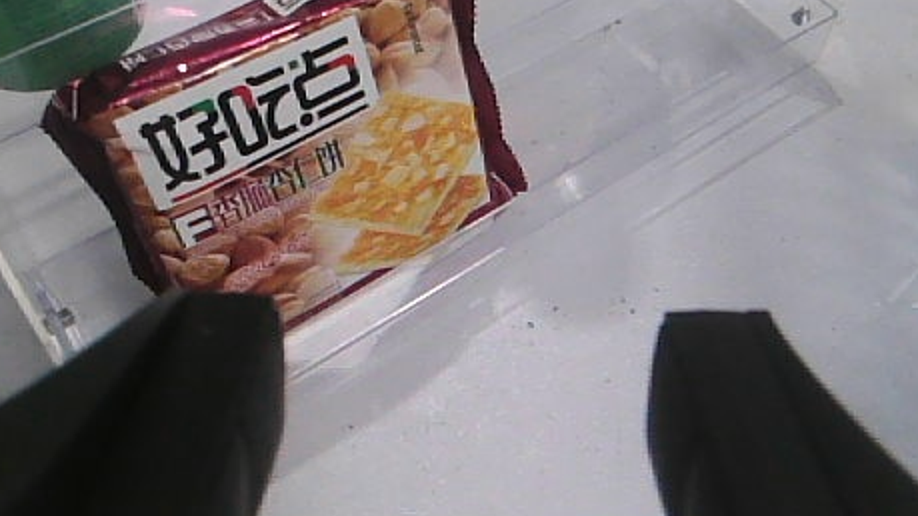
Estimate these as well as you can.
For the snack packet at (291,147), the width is 14 cm.
